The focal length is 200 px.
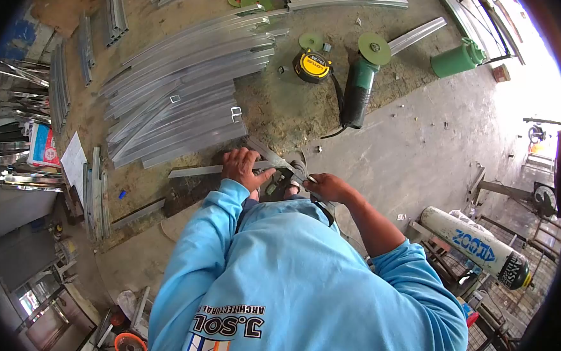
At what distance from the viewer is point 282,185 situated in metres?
1.201

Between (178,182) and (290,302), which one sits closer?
(290,302)

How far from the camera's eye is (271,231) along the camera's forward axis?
0.344 meters

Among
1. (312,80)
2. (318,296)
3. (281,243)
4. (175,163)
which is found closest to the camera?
(318,296)

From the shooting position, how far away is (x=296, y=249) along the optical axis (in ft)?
0.966

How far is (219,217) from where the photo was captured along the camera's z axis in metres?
0.399

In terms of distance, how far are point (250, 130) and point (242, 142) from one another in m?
0.040

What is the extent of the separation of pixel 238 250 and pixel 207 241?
7.3cm

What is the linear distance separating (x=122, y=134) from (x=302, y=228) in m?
0.601

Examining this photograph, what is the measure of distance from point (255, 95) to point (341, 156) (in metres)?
0.904

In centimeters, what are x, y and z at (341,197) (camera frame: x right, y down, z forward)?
(14.4, 5.1, 44.5)

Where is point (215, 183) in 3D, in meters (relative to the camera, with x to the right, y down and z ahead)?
(-0.184, 0.022, 0.538)

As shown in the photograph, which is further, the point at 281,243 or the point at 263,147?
the point at 263,147

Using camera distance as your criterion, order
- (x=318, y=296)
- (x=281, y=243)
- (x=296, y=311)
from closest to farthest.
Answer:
1. (x=296, y=311)
2. (x=318, y=296)
3. (x=281, y=243)

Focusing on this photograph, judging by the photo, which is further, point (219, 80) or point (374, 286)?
point (219, 80)

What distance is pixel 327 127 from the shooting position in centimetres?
52.2

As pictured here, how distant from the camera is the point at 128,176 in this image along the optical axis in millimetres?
511

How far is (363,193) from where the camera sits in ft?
4.389

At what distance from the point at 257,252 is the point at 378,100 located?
529mm

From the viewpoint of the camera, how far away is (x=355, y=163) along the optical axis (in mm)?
1289

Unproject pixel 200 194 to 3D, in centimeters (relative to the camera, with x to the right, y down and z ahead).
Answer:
(-23.3, 5.7, 53.6)

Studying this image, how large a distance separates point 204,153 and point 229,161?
0.099 m

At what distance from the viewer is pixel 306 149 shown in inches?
49.61
